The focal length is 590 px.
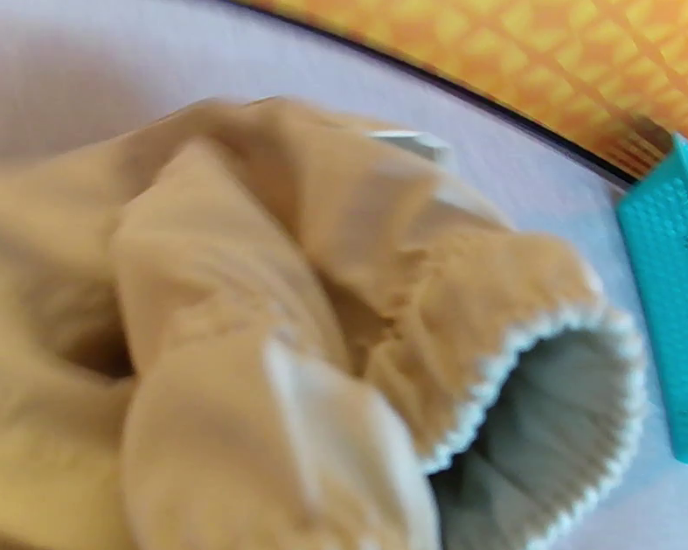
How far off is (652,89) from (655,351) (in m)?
0.258

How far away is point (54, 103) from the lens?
22.8cm

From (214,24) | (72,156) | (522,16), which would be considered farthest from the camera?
(522,16)

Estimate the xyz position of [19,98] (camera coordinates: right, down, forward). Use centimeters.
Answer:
(-14.1, -8.0, 21.7)

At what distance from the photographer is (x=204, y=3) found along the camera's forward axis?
0.306 metres

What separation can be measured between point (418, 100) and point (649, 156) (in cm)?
39.1

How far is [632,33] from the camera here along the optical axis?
0.411 m

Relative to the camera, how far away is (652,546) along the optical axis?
0.423 metres

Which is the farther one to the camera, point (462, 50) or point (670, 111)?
point (670, 111)

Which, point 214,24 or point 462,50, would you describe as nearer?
point 214,24

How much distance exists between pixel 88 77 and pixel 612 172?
568 mm

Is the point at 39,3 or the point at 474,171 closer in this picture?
the point at 39,3

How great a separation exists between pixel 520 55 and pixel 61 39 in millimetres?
344

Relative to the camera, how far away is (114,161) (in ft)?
0.681

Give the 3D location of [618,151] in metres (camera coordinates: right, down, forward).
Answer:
(0.314, -0.144, 0.606)

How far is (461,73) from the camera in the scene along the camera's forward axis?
448 mm

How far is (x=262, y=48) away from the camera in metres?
0.322

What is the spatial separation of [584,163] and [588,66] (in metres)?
0.137

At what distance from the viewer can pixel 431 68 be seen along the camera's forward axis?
0.436 metres

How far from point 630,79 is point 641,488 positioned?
1.210 ft

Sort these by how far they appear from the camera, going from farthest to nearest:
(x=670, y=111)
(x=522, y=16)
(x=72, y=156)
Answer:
(x=670, y=111), (x=522, y=16), (x=72, y=156)

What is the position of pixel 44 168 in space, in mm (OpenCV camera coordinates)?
(-113, -42, 197)

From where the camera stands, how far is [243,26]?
0.319 metres
